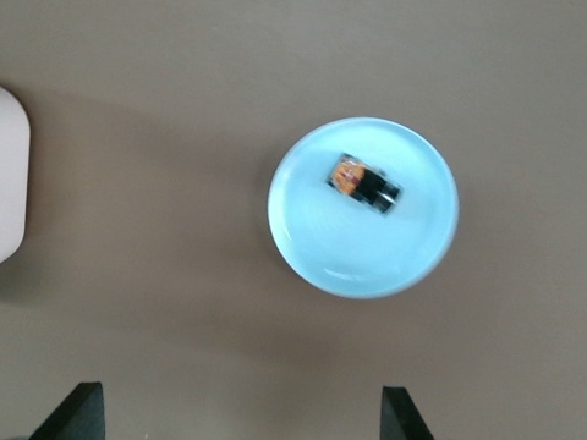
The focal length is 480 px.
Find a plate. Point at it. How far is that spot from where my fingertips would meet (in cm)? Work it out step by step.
Where the fingertips would meet: at (247, 397), depth ≈ 16.4 cm
Plate: at (352, 251), depth ≈ 50.3 cm
Ahead = object depth − fingertip depth = 50.3 − 16.4 = 33.9 cm
Right of the fingertips ≈ 9.0 cm
Down from the fingertips ≈ -3.3 cm
Distance = √(ahead² + right² + down²) = √(33.9² + 9.0² + (-3.3)²) = 35.2 cm
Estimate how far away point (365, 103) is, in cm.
45.9
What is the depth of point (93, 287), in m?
0.548
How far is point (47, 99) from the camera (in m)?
0.487
